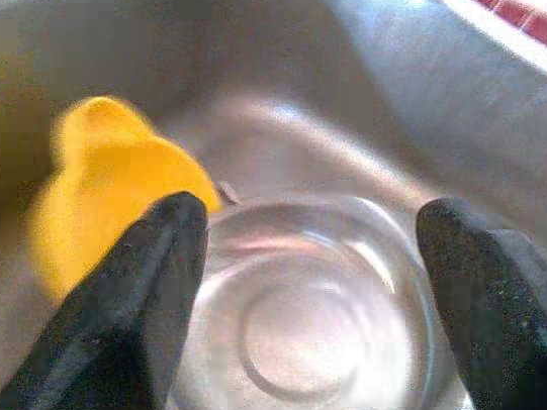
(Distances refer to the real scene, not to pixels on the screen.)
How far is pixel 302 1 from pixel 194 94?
10.5 cm

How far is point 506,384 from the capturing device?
0.064 m

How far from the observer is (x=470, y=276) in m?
0.075

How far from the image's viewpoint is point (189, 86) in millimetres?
302

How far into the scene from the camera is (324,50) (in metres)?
0.288

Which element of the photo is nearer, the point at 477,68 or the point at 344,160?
the point at 477,68

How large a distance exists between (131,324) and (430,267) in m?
0.066

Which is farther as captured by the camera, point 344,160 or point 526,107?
point 344,160

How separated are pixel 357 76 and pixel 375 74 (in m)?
0.014

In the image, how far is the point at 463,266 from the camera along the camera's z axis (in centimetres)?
7.7

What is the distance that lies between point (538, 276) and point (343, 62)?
25.2 centimetres

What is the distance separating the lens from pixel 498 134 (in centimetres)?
25.3

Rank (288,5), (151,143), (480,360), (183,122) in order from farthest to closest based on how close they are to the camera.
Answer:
(183,122) → (288,5) → (151,143) → (480,360)

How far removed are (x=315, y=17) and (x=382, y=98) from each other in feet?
0.243

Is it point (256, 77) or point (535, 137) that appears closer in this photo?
point (535, 137)

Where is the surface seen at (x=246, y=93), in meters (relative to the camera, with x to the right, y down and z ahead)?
(-0.023, -0.093, 0.327)

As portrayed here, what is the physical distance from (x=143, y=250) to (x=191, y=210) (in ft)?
0.070

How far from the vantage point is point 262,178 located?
32.1 centimetres

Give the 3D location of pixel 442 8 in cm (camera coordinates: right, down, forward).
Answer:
(9.9, -11.6, 23.0)

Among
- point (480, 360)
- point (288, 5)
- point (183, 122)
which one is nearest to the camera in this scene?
point (480, 360)

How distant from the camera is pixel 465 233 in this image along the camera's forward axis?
0.078 meters

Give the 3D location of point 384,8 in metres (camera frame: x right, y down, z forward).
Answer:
(0.071, -0.125, 0.249)

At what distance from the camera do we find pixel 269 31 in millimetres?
289
